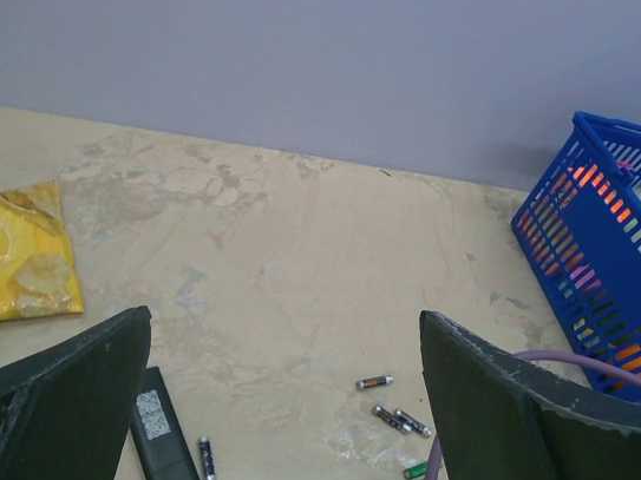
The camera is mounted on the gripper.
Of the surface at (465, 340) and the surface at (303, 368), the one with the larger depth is the surface at (303, 368).
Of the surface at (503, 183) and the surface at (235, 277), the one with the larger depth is the surface at (503, 183).
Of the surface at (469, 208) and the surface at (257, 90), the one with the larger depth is the surface at (469, 208).
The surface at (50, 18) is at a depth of 52.0 cm.
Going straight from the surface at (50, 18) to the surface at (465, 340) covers 60.3 cm.
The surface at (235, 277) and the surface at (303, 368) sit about 13.2 cm from each other.
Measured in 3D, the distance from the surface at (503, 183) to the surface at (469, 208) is 13.1 cm.
